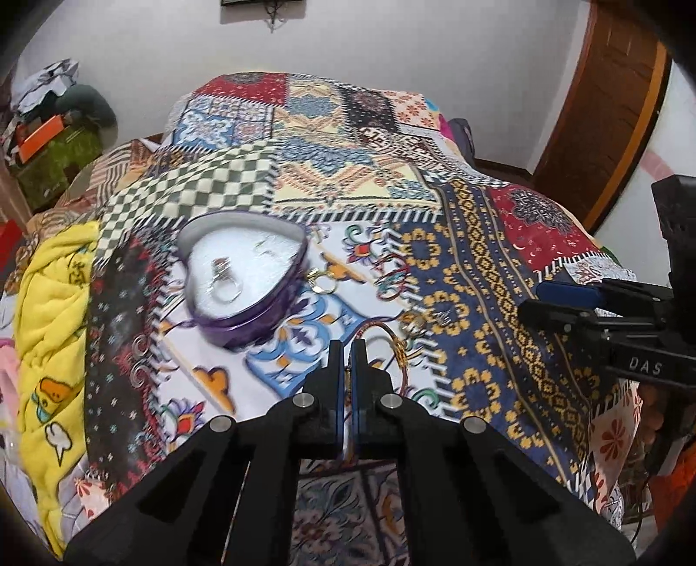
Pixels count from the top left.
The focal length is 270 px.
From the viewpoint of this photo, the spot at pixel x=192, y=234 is 0.178 m away.
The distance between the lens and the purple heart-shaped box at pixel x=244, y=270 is 0.173 m.
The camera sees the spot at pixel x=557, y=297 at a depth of 0.161 m.
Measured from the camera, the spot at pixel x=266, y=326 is 0.165 m away.
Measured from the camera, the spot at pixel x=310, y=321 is 0.180 m away.
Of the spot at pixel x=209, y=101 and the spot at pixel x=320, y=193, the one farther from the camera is the spot at pixel x=209, y=101.
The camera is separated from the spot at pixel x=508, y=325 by 0.206 m.
